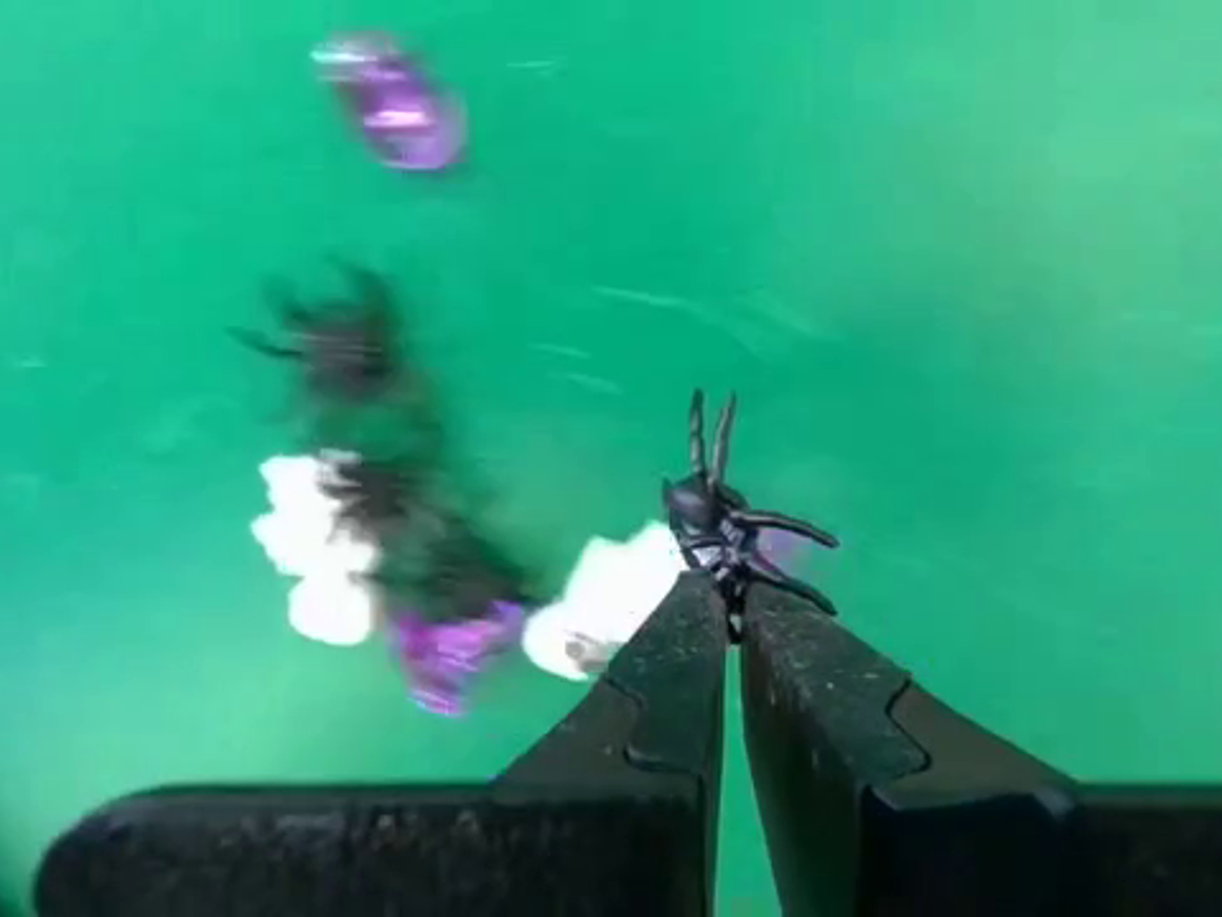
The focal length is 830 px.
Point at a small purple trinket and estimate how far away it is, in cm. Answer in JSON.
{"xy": [408, 115], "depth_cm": 13.7}
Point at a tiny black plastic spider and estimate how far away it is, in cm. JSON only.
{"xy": [347, 332], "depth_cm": 14.7}
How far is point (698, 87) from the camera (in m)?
0.14
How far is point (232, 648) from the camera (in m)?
0.17
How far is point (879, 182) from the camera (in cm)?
13.8
